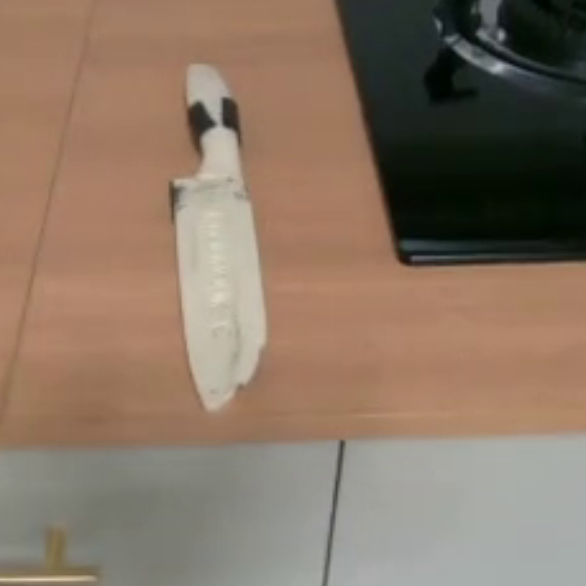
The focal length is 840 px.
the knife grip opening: 4 cm
